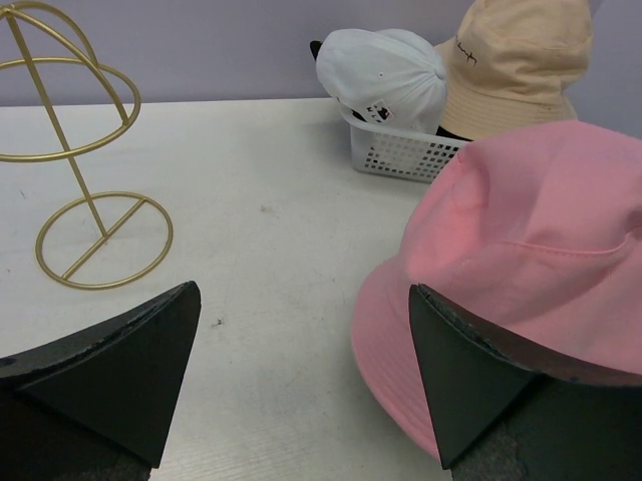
Question: If you stood behind the lens, would the white cap @ [386, 74] be on your right compared to the pink hat @ [525, 232]? Return JSON.
Answer: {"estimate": "no"}

Question: Suppose an object were set at the exact midpoint of the pink hat @ [525, 232] and the white cap @ [386, 74]. Would it show up right of the pink hat @ [525, 232] in the image? Return JSON.
Answer: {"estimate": "no"}

Question: Suppose a robot drags the tan hat @ [514, 57] a little to the left. Relative to the image, is that away from the centre or toward the centre? Return JSON.
Answer: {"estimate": "toward the centre"}

Question: If you swept your eyes up from the bottom edge of the picture, which of the pink hat @ [525, 232] or the white cap @ [386, 74] would you come to first? Return JSON.
Answer: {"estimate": "the pink hat"}

Question: Is it false that the tan hat @ [514, 57] sits right of the photo's centre? Return JSON.
Answer: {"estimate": "no"}

